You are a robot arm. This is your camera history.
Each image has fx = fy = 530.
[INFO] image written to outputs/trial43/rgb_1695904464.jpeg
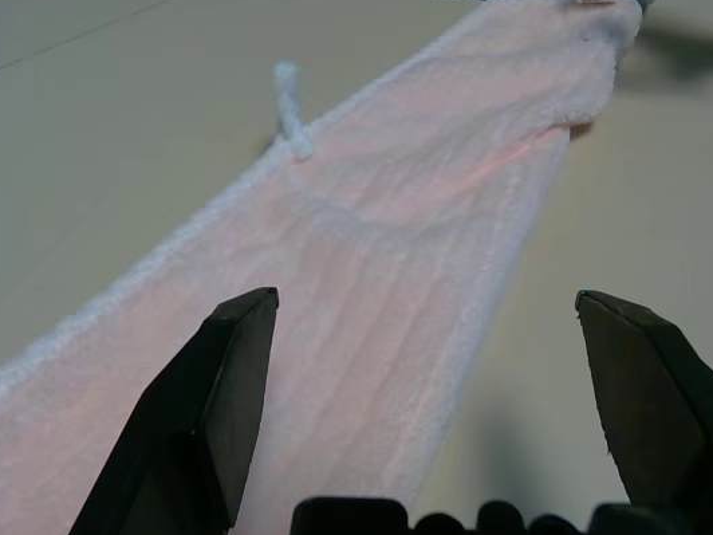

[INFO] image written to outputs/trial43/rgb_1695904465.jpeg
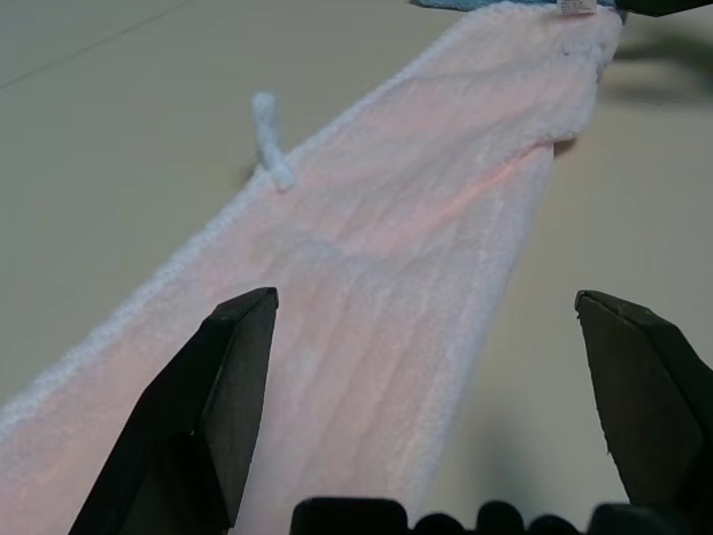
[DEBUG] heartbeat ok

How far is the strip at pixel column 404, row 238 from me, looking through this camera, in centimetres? 22.8
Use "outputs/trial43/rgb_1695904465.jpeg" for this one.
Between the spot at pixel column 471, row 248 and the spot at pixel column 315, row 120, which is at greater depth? spot at pixel column 315, row 120
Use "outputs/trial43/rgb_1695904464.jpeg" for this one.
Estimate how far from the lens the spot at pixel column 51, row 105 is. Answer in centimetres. 31.9
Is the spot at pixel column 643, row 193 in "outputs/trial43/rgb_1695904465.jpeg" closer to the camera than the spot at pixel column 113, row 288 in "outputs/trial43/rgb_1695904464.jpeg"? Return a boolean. False
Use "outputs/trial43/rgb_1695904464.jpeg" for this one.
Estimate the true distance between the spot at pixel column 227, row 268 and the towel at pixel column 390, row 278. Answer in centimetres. 6.5
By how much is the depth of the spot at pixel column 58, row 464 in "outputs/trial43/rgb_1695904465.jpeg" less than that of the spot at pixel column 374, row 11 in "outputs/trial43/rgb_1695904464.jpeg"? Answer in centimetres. 25.7
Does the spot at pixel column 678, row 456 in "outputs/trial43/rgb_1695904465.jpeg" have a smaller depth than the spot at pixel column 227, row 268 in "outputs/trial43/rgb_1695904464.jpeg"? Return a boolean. True
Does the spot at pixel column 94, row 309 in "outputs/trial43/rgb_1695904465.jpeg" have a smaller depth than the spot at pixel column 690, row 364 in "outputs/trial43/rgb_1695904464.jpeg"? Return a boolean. False
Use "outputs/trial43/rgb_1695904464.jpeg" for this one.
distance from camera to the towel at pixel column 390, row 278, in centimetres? 19.2
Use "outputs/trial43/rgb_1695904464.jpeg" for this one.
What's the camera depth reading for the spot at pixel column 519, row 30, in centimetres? 34.4
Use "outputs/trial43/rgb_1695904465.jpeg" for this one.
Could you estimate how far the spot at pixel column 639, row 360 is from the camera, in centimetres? 9.0
